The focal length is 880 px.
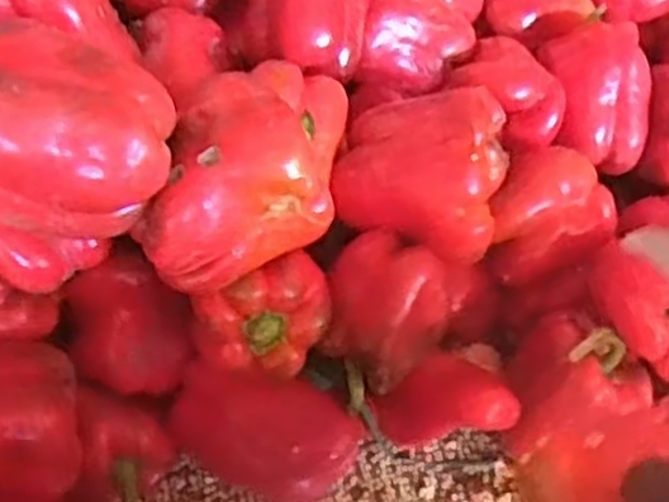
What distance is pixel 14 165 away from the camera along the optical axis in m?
0.413

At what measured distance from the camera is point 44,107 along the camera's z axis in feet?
1.312

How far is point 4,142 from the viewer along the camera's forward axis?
0.405 m

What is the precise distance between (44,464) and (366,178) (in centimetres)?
25.9

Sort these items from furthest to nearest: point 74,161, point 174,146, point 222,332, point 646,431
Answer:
point 222,332
point 174,146
point 74,161
point 646,431

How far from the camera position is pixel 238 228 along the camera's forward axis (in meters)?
0.472

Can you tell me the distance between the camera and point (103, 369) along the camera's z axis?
574 mm

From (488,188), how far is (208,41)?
0.213 meters

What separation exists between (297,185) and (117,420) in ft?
0.691

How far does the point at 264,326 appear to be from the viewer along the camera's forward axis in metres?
0.529

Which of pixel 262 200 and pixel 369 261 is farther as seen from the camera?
pixel 369 261

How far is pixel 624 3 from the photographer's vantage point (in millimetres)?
749

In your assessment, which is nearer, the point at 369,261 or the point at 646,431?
the point at 646,431

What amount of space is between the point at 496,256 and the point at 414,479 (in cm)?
16.7

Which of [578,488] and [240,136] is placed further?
[240,136]

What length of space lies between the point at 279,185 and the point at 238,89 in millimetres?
57

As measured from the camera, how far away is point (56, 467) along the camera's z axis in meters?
0.516

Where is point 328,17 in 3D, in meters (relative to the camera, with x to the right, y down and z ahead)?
(-0.004, -0.158, 0.598)

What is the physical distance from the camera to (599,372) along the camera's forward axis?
1.875 feet

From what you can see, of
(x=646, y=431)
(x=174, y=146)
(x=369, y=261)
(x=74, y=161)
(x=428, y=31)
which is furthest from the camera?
(x=428, y=31)

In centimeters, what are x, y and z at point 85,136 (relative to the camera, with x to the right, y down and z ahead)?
(-11.7, -5.4, 41.2)

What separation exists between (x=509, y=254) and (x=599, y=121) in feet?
0.500

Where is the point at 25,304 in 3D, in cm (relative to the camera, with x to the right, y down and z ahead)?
(-19.2, 3.3, 54.2)
